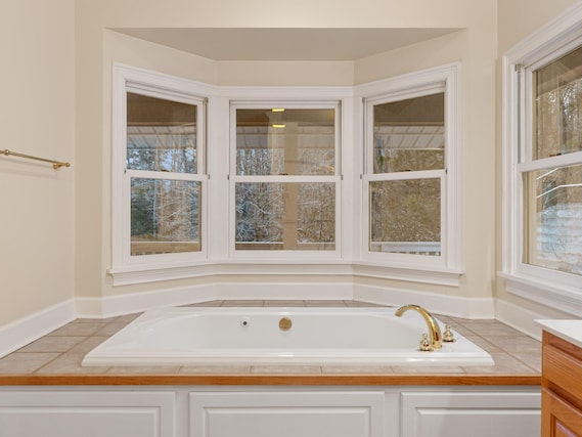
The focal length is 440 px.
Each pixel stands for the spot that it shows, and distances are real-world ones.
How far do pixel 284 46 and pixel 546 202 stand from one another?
169 centimetres

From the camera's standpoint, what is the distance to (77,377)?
1.60 metres

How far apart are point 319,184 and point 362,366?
152 centimetres

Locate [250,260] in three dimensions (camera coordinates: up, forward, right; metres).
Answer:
(-0.28, 2.90, -0.27)

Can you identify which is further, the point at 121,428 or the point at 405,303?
the point at 405,303

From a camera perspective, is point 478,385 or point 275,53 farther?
point 275,53

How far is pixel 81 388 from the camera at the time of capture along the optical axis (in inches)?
63.2

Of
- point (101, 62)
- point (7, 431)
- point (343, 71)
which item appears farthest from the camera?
point (343, 71)

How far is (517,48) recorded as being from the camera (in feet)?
7.34

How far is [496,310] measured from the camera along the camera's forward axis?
246 cm

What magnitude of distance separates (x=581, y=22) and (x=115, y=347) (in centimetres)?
233

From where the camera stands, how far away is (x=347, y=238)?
9.63 feet

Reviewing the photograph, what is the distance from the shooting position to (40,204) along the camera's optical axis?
212cm

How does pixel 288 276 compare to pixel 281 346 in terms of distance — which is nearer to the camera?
pixel 281 346

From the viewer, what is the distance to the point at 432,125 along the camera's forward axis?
2.70 meters

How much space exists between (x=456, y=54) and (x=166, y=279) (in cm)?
218

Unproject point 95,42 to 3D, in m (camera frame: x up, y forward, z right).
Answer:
(0.99, 2.45, -1.10)

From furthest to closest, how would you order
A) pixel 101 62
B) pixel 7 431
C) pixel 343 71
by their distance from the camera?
1. pixel 343 71
2. pixel 101 62
3. pixel 7 431

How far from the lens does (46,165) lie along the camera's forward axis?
218 cm

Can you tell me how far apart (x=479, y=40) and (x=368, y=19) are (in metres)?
0.64

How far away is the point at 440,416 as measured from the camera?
1638 millimetres

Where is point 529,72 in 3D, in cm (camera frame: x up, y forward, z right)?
(75, 226, 123)

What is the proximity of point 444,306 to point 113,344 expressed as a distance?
70.8 inches
